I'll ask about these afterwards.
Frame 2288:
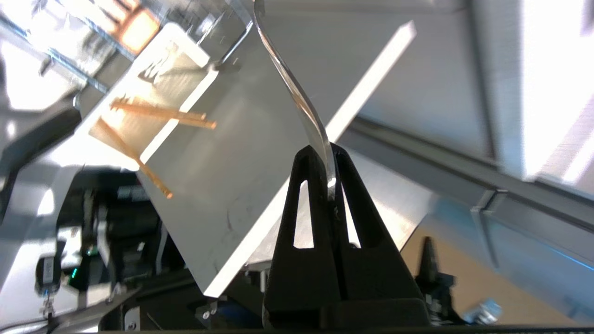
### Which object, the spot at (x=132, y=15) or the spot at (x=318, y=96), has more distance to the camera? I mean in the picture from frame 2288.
The spot at (x=132, y=15)

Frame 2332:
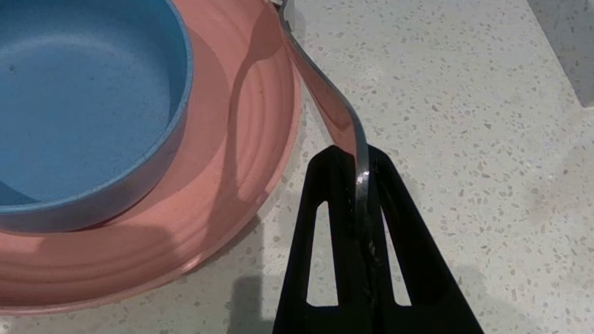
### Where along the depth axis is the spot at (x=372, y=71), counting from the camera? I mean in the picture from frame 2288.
9.6 inches

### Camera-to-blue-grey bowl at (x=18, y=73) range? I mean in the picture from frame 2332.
8.5 inches

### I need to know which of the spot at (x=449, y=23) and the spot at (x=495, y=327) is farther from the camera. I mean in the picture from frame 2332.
The spot at (x=449, y=23)

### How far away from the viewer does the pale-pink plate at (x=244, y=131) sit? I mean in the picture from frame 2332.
8.8 inches

